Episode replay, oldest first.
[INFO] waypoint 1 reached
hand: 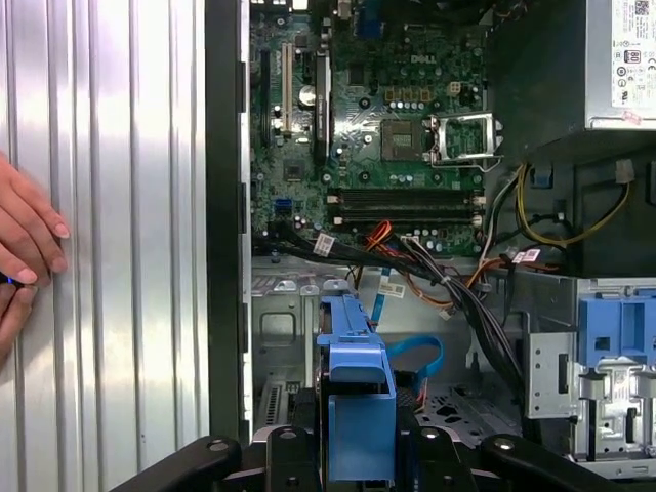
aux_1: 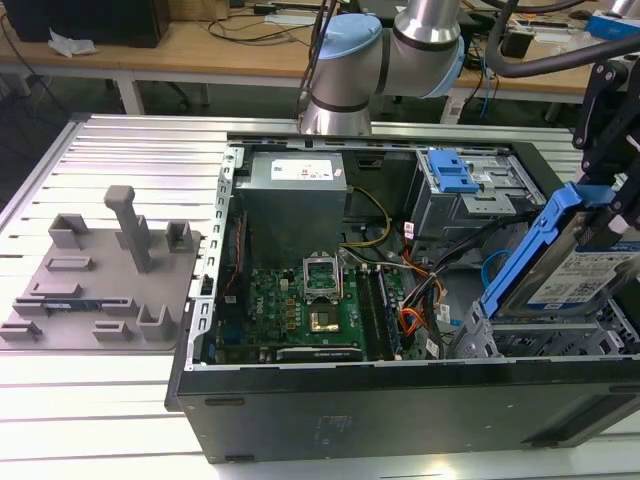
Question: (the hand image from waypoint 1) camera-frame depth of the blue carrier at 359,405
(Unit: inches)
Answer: 4.9

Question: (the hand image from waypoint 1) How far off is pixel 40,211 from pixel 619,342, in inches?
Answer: 19.9

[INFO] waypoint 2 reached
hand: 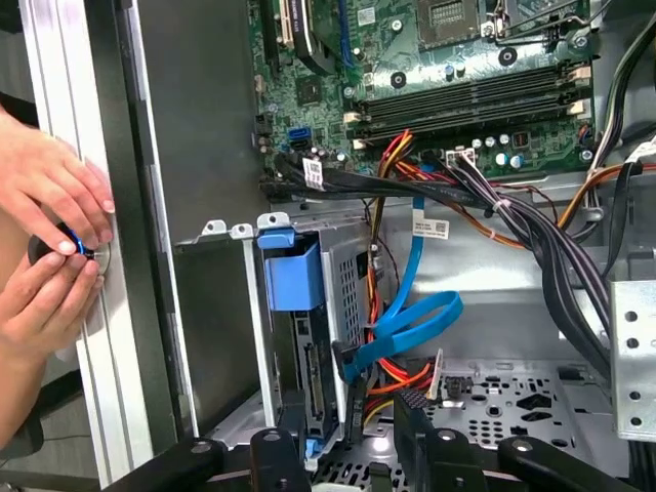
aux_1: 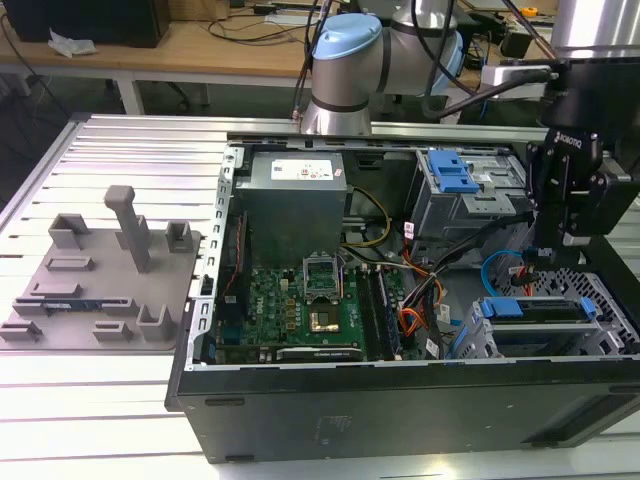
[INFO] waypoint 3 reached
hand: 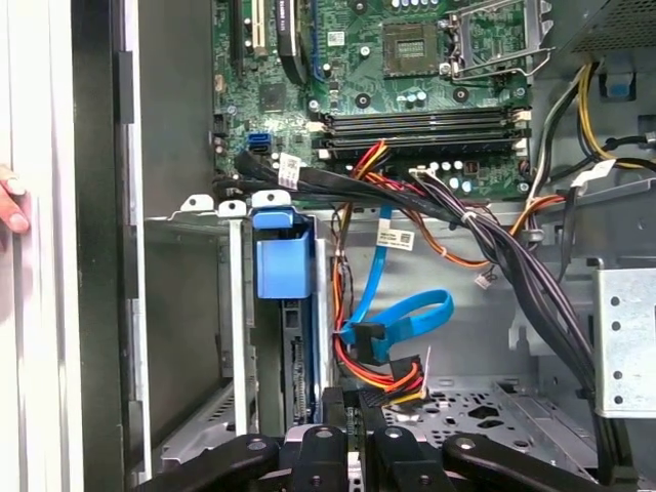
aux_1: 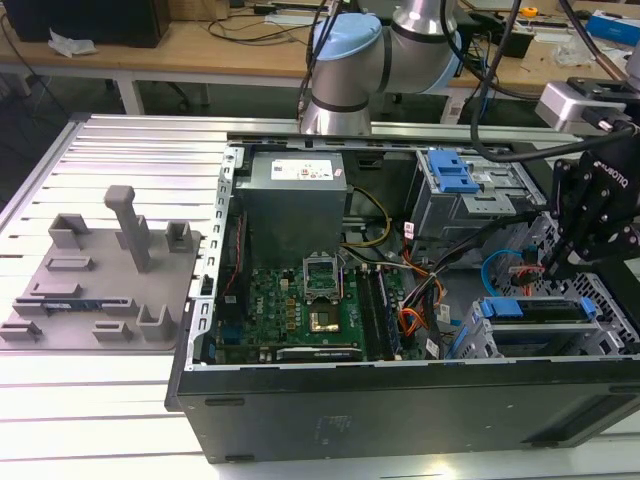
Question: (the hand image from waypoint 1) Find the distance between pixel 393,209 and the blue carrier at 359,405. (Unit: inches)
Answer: 11.9

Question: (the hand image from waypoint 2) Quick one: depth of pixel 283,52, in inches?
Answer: 13.0

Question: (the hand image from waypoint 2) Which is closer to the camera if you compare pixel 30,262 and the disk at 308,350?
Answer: disk at 308,350

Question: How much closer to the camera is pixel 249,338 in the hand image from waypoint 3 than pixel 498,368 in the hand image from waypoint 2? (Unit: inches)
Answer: 5.1

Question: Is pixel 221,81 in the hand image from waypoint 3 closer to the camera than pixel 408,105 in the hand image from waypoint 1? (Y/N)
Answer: Y.

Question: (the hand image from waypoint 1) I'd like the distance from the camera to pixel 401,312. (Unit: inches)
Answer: 17.2

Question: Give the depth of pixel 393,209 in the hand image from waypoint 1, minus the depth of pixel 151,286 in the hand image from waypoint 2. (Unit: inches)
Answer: 8.0

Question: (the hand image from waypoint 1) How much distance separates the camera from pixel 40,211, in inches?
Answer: 15.6

